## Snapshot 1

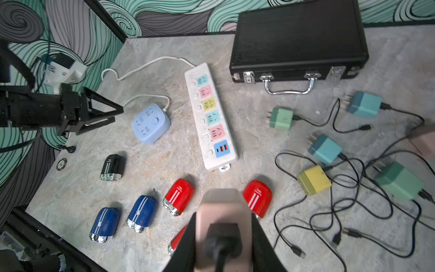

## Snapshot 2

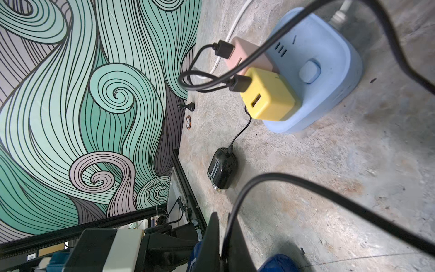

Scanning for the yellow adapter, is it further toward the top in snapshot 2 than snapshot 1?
yes
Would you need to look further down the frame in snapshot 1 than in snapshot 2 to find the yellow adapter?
yes
